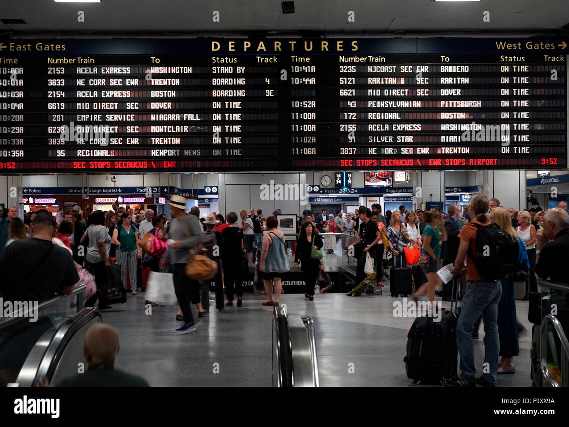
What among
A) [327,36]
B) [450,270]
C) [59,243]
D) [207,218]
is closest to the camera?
[450,270]

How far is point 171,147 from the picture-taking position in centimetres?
838

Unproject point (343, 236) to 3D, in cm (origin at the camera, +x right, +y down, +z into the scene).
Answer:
(162, 62, 1427)

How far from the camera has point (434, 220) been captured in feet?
28.7

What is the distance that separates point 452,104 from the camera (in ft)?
27.9

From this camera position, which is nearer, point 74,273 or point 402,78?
point 74,273

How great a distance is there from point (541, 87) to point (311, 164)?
396cm

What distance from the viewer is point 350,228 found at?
21579 mm

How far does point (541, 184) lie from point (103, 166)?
84.9ft

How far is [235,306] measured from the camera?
399 inches

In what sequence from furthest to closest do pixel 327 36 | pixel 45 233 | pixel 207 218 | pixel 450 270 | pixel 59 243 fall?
1. pixel 207 218
2. pixel 327 36
3. pixel 59 243
4. pixel 450 270
5. pixel 45 233

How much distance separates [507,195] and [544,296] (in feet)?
19.9

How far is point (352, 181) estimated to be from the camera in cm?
3453

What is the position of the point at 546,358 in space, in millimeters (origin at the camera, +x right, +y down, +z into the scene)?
(2351, 1297, 4673)

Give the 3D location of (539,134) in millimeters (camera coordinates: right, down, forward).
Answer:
(4107, -1272, 8408)

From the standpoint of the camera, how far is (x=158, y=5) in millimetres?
7714

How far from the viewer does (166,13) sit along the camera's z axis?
808 cm

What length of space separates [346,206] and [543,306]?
98.3 ft

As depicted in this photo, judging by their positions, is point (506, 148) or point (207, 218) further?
point (207, 218)

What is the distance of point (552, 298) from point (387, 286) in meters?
8.46

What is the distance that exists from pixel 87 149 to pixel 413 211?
7.88 meters

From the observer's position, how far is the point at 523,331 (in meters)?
7.60

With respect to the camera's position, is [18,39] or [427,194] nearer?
[18,39]
